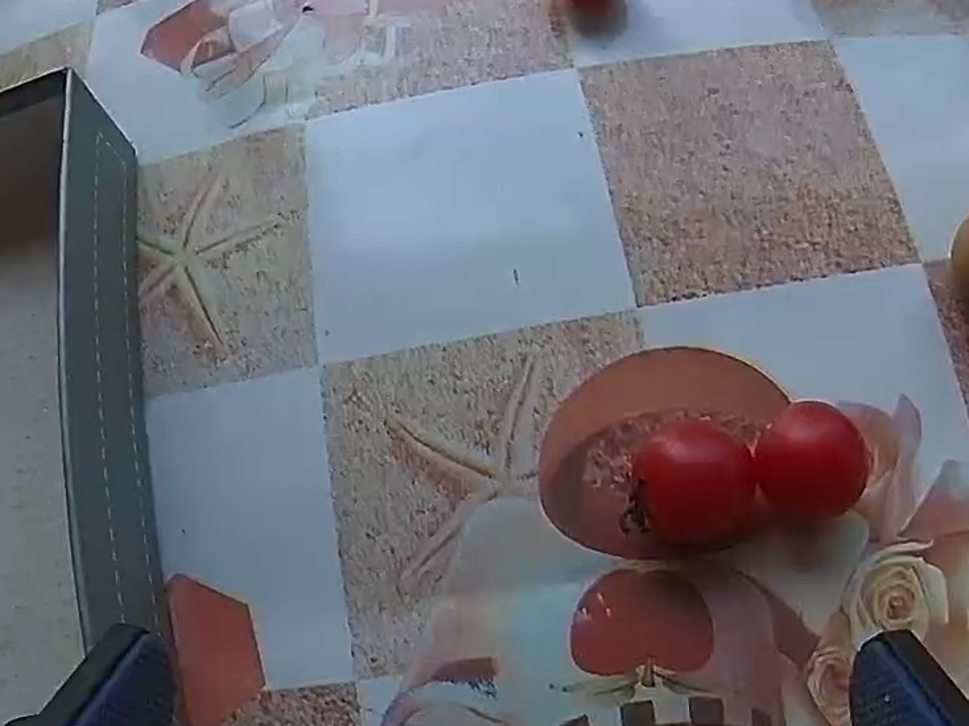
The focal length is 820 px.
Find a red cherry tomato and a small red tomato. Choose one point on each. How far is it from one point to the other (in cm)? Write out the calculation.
Red cherry tomato: at (693, 470), depth ~ 13.6 cm
Small red tomato: at (811, 457), depth ~ 13.6 cm
Offset in the image plane ~ 2.2 cm
Depth offset = 13.6 - 13.6 = 0.0 cm
Straight-line distance = sqrt(offset in the image plane**2 + depth offset**2) = sqrt(2.2**2 + 0.0**2) = 2.2 cm
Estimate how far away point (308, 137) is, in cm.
18.3
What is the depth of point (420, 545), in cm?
15.4
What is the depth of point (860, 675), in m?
0.104
